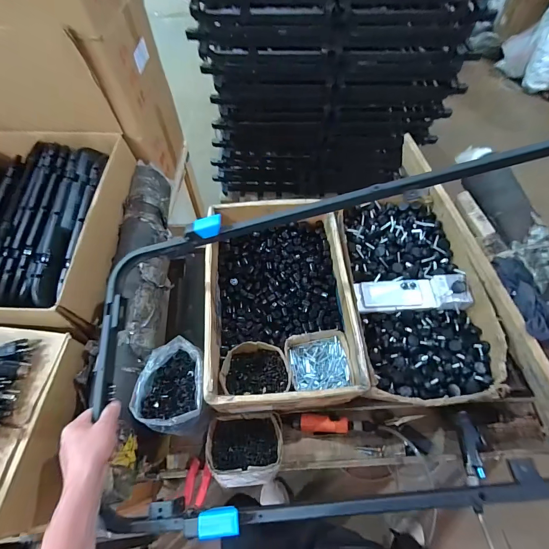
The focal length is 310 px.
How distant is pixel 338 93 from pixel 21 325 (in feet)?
4.549

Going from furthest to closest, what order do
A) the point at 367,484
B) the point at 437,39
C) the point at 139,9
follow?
the point at 437,39 → the point at 367,484 → the point at 139,9

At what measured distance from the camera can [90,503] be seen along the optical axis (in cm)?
43.6

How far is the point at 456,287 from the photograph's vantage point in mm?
836

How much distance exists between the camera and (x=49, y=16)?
663mm

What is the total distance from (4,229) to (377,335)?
92.1cm

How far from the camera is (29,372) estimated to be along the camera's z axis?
612 millimetres

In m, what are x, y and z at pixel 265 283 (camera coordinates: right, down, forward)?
(-0.025, 0.026, 0.921)

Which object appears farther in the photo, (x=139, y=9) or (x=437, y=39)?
(x=437, y=39)

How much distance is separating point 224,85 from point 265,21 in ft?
0.939

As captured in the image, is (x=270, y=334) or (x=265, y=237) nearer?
(x=270, y=334)

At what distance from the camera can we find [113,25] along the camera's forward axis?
74.7 cm

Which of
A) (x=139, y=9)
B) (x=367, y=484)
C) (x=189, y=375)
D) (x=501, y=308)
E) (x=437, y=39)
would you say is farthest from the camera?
(x=437, y=39)

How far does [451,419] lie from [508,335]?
25.9cm

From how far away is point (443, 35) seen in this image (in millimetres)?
1406

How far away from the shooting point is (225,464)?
71.5 centimetres

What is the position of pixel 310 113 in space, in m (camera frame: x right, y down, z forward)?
(0.163, -0.728, 1.425)

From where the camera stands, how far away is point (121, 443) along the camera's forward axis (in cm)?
60.9

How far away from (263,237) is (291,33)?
31.75 inches

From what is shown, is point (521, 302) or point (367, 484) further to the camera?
point (367, 484)

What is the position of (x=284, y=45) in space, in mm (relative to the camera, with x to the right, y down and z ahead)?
(39, -874, 1197)

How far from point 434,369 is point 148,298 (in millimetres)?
714

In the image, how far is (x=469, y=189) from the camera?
100.2cm
